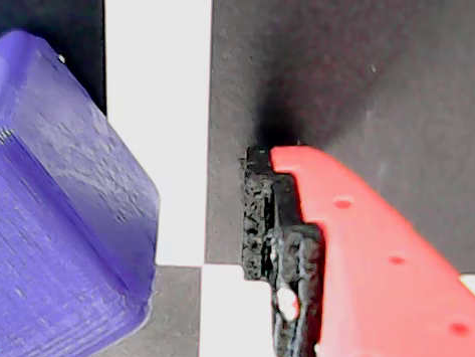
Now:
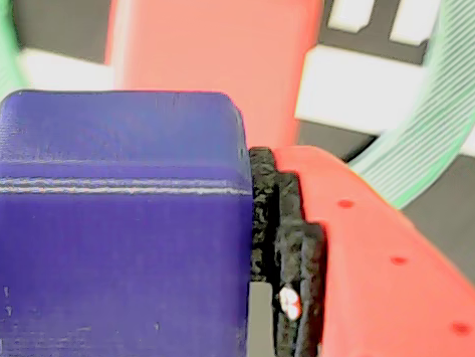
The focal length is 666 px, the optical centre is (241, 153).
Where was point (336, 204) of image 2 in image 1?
moved
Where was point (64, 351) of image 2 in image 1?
moved
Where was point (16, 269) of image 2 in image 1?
out of view
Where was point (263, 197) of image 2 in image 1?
moved
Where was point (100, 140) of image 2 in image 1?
out of view
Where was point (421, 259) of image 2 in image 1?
on the gripper
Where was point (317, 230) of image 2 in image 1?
on the gripper
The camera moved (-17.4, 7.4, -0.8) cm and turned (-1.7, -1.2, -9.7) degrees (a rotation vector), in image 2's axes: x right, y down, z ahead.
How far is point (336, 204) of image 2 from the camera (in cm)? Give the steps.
In image 1: it moved, so can't triangulate
Depth ≈ 10.5 cm
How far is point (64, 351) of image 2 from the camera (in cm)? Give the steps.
In image 1: it moved, so can't triangulate
Depth ≈ 10.9 cm
